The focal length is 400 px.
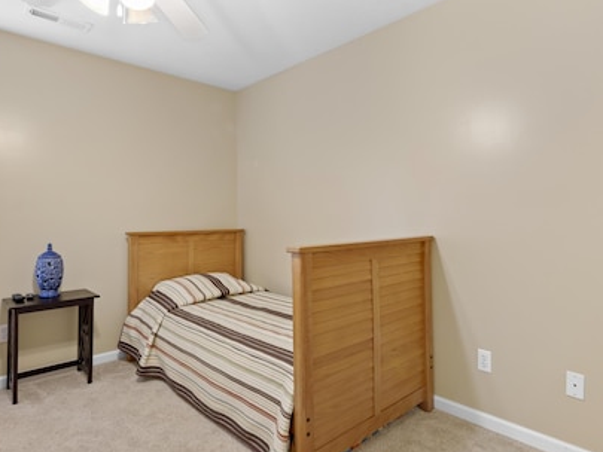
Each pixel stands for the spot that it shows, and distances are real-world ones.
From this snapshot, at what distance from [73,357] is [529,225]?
3.18 m

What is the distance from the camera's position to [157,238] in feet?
11.0

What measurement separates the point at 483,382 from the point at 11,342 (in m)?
2.79

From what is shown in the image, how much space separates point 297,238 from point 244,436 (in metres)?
1.67

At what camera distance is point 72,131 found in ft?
9.66

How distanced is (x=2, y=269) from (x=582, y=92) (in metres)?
3.54

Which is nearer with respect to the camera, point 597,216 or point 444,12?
point 597,216

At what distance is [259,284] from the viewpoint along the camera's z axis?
3724 mm

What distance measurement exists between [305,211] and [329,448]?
1844 mm

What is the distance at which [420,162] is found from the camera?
8.06ft

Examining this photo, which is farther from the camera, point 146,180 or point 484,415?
point 146,180

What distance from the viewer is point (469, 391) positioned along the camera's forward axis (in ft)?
7.43

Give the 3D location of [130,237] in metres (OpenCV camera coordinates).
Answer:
(-1.39, 0.09, 3.21)

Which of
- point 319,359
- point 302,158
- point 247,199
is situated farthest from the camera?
point 247,199

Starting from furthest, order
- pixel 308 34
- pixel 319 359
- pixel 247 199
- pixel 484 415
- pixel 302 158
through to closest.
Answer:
pixel 247 199, pixel 302 158, pixel 308 34, pixel 484 415, pixel 319 359

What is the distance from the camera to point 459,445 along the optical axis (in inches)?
79.4

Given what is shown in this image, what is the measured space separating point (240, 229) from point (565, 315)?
2690 mm

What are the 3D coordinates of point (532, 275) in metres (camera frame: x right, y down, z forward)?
(1.15, 0.25, 2.03)

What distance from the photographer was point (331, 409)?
177cm

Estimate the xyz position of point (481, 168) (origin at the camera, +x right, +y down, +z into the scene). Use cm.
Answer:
(98, -31, 220)

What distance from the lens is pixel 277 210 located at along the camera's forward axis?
351 centimetres

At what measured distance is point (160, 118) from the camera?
340cm

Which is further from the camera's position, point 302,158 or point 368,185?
point 302,158
